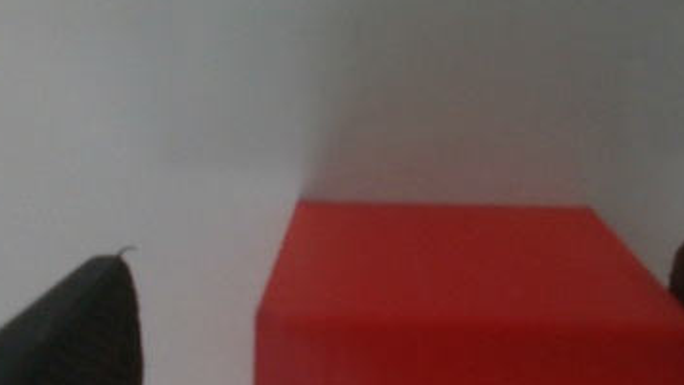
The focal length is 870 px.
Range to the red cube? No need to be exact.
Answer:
Approx. 10 cm.
